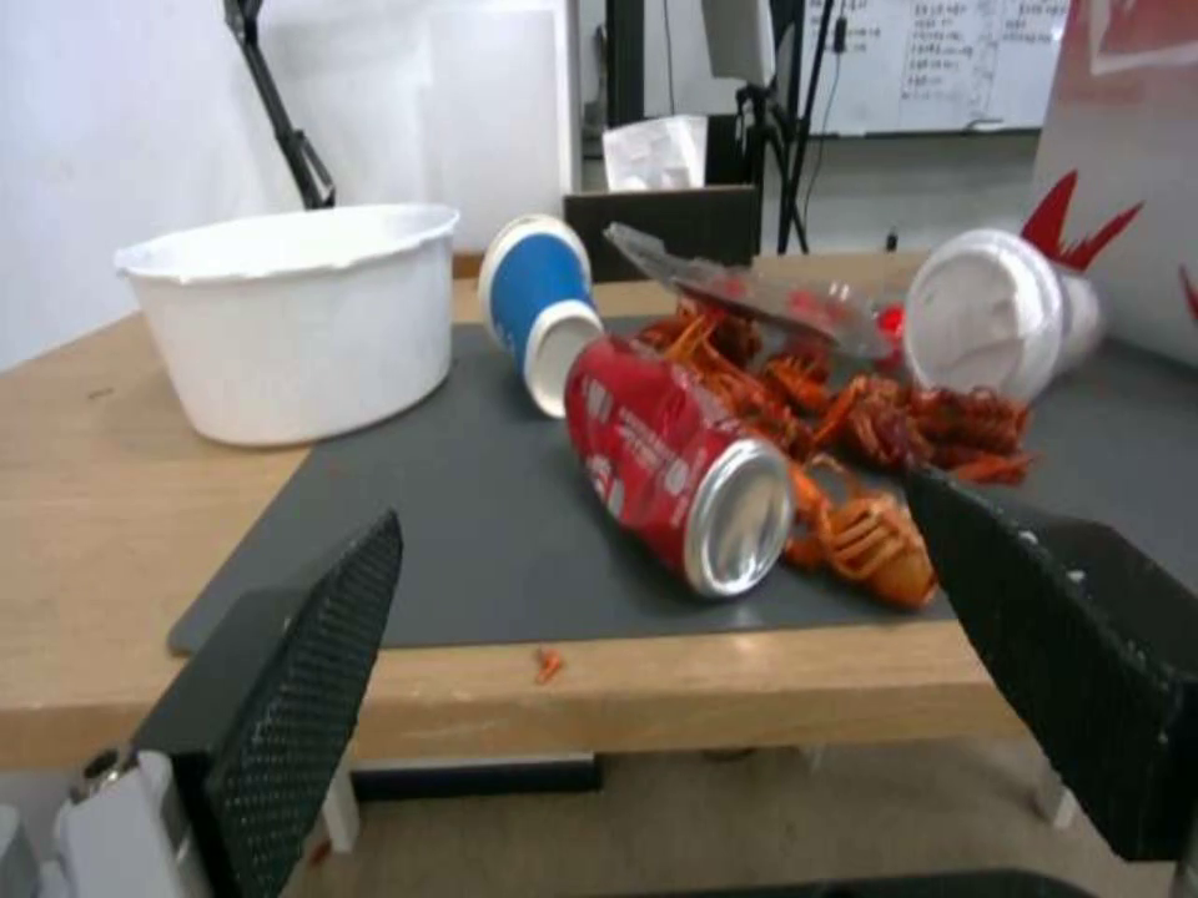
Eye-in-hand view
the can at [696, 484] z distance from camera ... 23.8 cm.
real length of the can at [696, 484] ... 14.0 cm.
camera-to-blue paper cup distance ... 42.2 cm.
